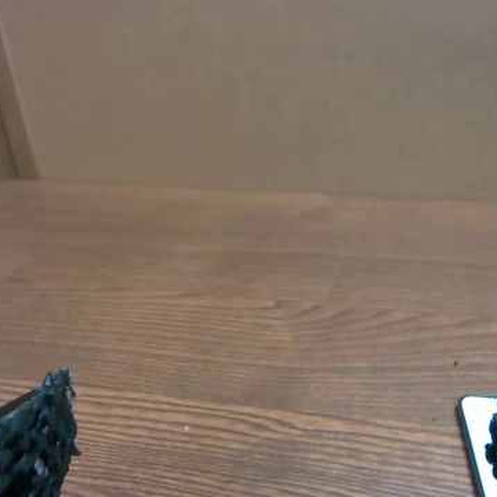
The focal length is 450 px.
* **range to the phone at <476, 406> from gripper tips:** 9.7 in
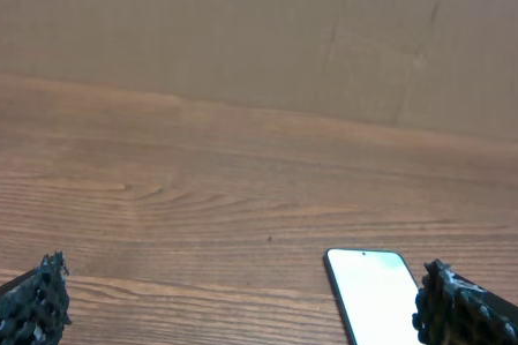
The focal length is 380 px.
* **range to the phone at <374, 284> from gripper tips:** 10.1 in
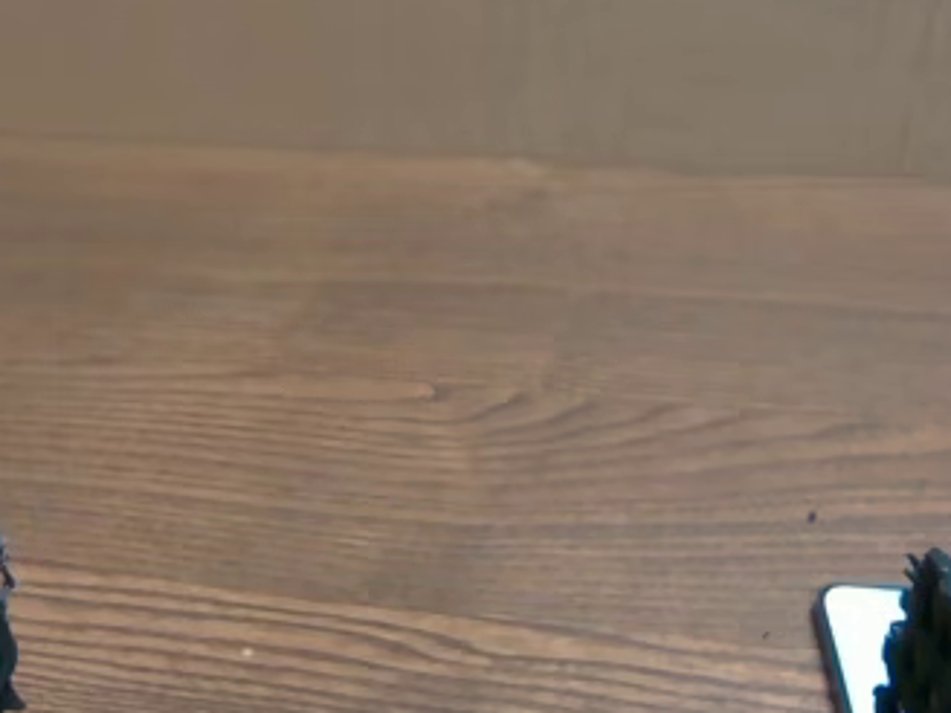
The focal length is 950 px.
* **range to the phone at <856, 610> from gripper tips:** 9.7 in
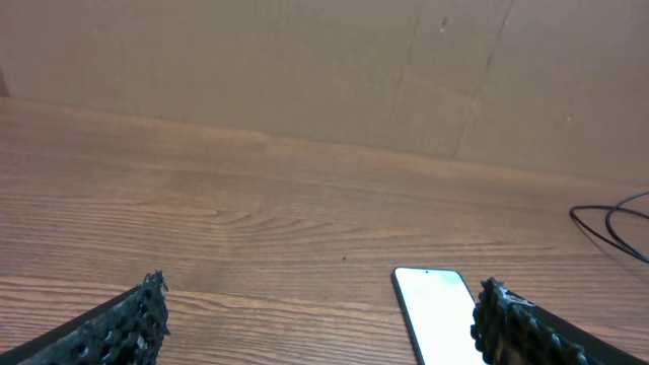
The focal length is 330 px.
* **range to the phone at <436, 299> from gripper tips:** 10.1 in
